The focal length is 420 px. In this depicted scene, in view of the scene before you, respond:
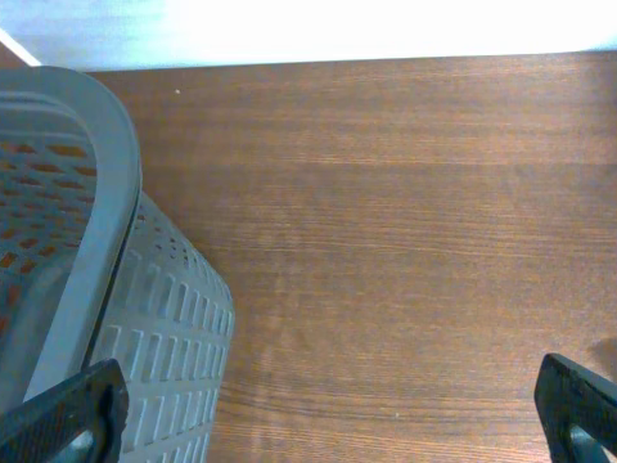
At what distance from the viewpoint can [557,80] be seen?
46.7 centimetres

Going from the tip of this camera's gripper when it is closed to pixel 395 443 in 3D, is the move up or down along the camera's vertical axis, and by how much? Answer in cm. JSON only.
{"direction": "down", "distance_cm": 16.0}

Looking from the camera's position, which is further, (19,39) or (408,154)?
(19,39)

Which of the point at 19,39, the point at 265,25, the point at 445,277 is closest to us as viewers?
the point at 445,277

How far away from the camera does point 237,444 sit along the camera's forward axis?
1.329 ft

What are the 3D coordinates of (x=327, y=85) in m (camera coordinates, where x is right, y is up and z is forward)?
(0.024, 0.185, 0.530)

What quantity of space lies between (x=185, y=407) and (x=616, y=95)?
541mm

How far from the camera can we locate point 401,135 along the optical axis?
0.485 meters

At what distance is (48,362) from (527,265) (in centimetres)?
40.1

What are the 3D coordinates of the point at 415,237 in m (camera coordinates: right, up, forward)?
(0.115, -0.006, 0.439)

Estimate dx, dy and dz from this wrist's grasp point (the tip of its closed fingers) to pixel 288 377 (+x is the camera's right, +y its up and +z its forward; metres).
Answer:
(-0.025, -0.111, 0.322)

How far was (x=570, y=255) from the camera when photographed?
1.311 feet

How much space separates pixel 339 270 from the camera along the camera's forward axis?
0.444 meters

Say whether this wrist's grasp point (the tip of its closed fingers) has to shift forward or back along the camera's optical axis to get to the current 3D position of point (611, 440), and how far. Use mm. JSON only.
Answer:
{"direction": "back", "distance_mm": 28}

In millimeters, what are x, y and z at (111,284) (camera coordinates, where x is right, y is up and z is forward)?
(-80, -22, 174)

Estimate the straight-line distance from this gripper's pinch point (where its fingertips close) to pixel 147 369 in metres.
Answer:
0.192

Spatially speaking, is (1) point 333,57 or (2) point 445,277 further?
(1) point 333,57

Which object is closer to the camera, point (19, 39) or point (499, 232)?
point (499, 232)

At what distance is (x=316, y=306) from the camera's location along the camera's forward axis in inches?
17.16

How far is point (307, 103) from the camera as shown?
527 mm

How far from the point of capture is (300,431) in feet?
1.303

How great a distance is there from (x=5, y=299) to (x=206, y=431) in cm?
25.2

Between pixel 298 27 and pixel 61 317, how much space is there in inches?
17.53

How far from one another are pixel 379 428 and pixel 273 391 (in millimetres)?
109

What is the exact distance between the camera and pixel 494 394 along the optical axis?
0.372 meters

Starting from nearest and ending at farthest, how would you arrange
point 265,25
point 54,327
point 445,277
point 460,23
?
point 54,327 → point 445,277 → point 460,23 → point 265,25

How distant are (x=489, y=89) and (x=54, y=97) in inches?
17.51
